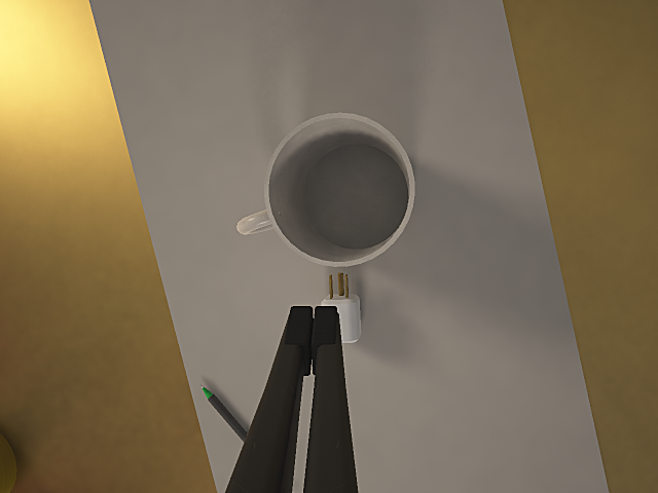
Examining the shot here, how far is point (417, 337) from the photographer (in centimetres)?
32.7

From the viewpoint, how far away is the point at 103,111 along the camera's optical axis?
366 mm

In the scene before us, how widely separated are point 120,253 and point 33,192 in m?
0.106

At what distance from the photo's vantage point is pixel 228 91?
0.341 metres

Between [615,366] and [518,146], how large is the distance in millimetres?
187

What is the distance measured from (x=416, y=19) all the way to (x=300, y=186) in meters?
0.159

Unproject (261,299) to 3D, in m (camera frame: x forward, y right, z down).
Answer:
(0.350, -0.059, 0.046)

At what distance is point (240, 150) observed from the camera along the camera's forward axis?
0.343 meters

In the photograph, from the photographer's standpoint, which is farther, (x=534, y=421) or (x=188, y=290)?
(x=188, y=290)

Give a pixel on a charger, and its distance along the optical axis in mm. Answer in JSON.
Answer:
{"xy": [345, 309], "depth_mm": 307}

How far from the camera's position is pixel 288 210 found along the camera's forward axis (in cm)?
28.1

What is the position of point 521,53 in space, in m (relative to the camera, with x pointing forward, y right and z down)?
(0.296, 0.147, -0.147)

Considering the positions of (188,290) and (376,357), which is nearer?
(376,357)

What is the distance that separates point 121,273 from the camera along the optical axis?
1.233ft

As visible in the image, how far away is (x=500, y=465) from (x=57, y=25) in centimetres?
54.7

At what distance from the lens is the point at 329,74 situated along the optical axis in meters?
0.323

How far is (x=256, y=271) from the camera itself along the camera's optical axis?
0.349 m

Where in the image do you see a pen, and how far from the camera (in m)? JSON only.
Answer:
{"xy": [225, 414], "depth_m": 0.359}

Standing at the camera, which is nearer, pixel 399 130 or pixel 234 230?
pixel 399 130

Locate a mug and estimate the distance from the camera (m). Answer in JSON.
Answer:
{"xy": [336, 190], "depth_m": 0.326}
